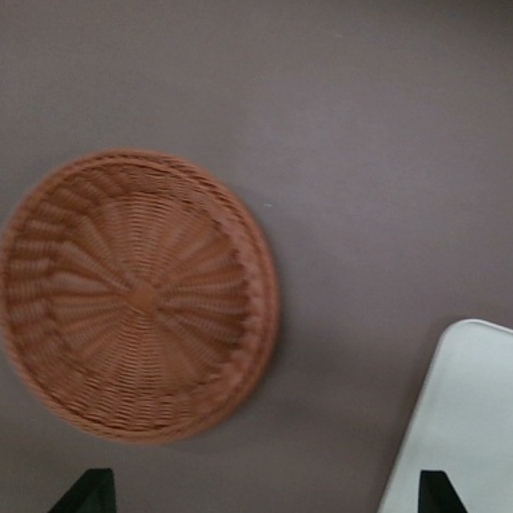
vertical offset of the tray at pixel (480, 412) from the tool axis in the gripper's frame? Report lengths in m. The gripper's vertical error to the tray at pixel (480, 412), expressed in its own frame, is 0.118 m down.
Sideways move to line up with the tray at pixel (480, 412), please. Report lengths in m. To be in line with the tray at pixel (480, 412), the fingertips should slide 0.196 m right.
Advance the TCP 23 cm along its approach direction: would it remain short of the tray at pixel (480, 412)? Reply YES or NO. YES
